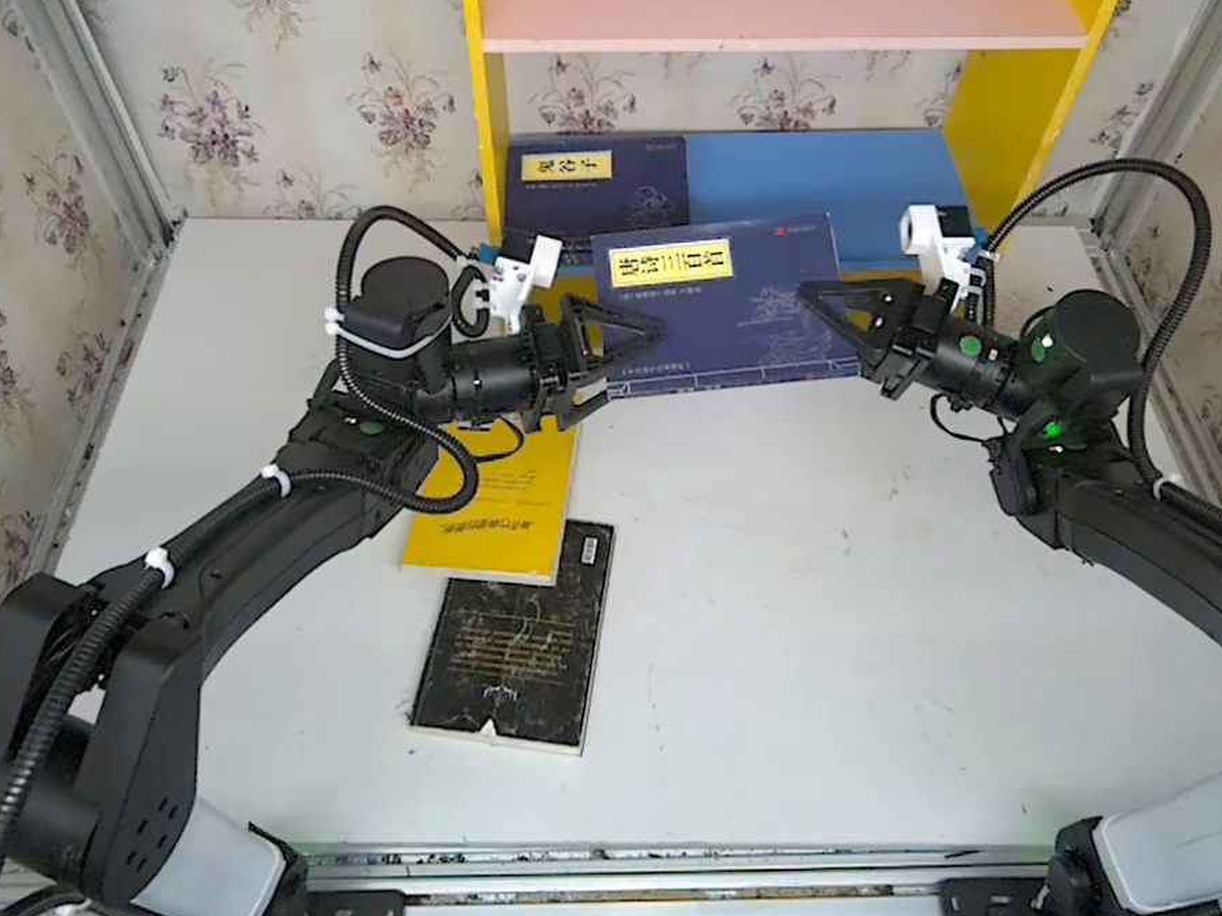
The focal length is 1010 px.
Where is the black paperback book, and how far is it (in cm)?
(509, 660), 86.6 cm
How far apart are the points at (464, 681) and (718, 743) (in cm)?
21.9
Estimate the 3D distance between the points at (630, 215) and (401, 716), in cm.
50.9
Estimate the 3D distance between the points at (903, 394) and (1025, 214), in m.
0.164
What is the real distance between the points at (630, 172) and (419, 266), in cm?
40.6
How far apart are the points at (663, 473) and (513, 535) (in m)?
0.164
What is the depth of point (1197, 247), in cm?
66.9
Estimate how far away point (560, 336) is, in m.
0.699
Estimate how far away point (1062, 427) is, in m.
0.692
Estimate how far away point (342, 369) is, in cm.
65.1
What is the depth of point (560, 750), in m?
0.827
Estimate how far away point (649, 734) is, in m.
0.852
